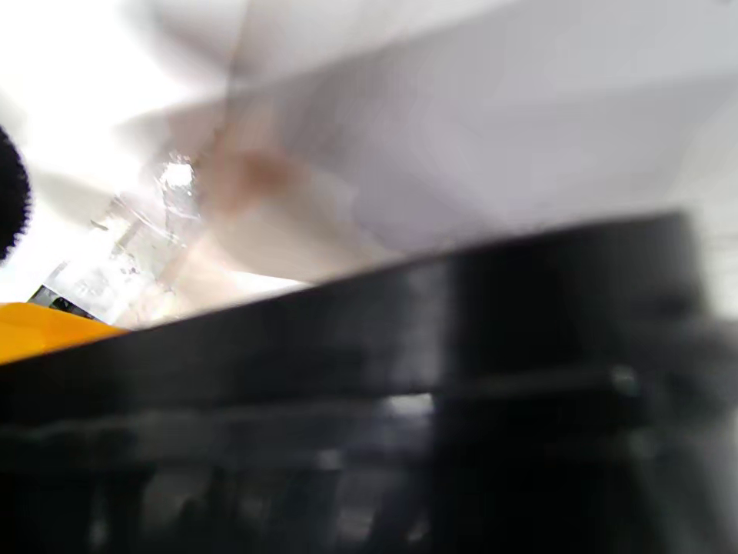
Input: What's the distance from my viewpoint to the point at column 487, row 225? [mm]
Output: 109
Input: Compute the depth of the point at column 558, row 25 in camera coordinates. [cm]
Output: 6.7
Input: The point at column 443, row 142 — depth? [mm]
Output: 93
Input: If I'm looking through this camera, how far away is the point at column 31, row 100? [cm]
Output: 15.6
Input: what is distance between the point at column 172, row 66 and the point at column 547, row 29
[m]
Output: 0.092
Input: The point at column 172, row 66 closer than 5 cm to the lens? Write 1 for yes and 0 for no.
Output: 0
